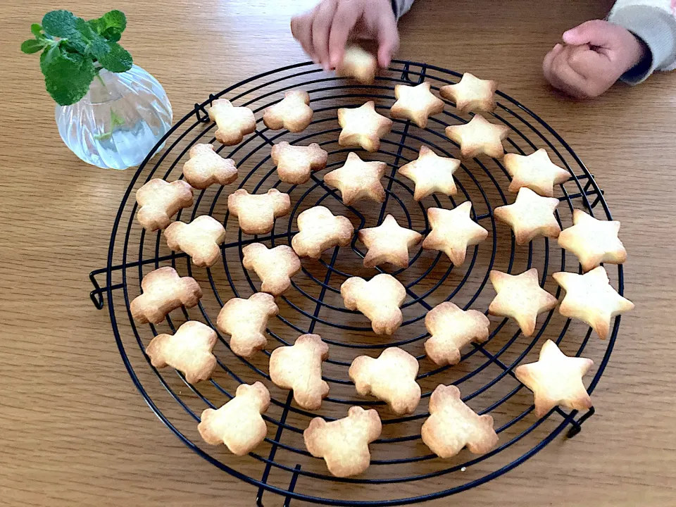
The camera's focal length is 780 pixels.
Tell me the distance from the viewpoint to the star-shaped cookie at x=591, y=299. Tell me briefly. Depth: 18.5 inches.
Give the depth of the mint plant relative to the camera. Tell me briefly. Around 17.9 inches.
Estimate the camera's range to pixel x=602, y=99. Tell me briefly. Around 23.0 inches.
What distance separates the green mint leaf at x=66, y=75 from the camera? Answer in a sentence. I'd say 17.7 inches.
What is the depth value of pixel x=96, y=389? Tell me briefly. Somewhere near 18.9 inches.
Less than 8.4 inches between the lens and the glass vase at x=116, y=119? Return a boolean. false
